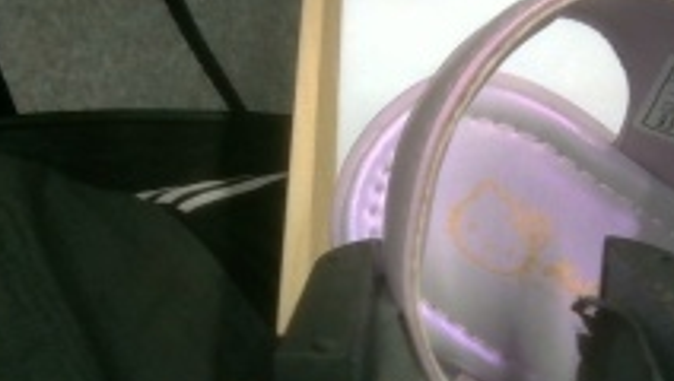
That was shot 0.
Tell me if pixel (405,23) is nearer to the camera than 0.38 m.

Yes.

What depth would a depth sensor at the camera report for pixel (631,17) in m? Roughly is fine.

Approx. 0.10 m.

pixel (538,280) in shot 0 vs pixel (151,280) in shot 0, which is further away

Pixel (151,280) in shot 0.

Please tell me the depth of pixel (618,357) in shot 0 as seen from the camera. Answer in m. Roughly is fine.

Approx. 0.09 m.

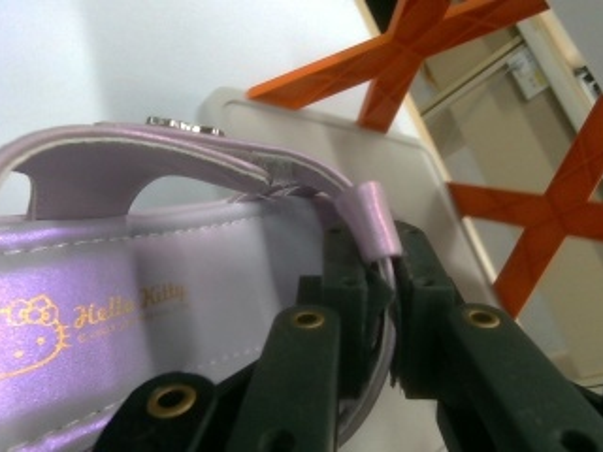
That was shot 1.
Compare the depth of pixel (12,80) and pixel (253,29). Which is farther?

Pixel (253,29).

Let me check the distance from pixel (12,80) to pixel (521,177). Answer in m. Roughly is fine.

Approx. 1.58 m.

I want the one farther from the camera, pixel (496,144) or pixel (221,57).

Pixel (496,144).

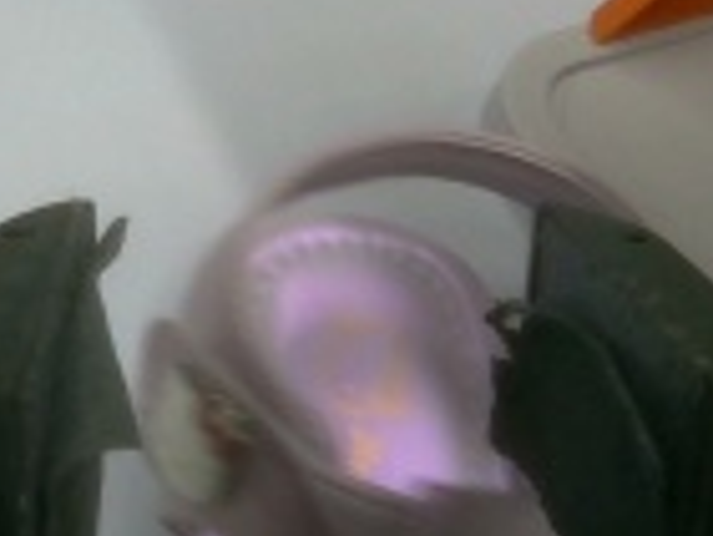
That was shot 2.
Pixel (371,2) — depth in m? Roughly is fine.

Approx. 0.24 m.

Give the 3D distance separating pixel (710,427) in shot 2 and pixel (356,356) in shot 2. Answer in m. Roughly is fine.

Approx. 0.08 m.

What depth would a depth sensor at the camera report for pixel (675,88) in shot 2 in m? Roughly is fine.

Approx. 0.23 m.

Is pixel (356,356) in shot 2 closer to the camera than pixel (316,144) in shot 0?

Yes.

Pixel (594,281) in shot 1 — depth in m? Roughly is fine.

Approx. 1.43 m.

